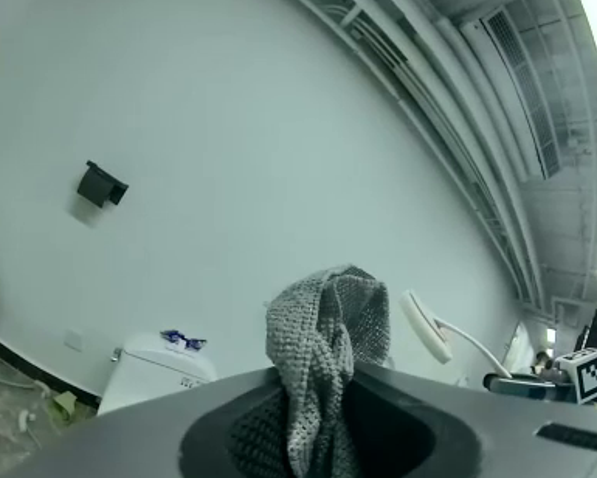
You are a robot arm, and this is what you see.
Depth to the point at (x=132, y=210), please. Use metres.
0.885
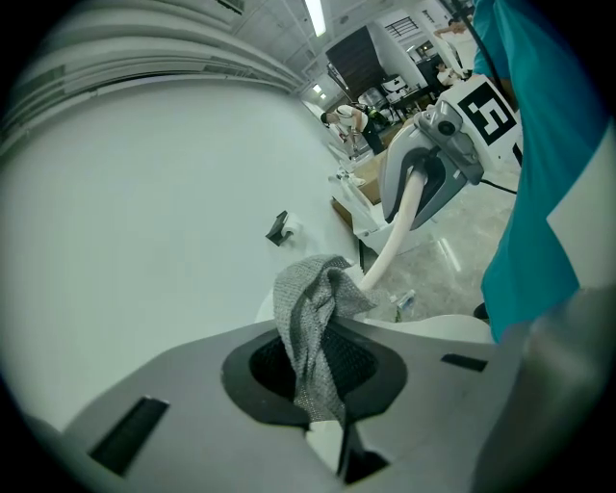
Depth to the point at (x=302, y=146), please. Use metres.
1.682
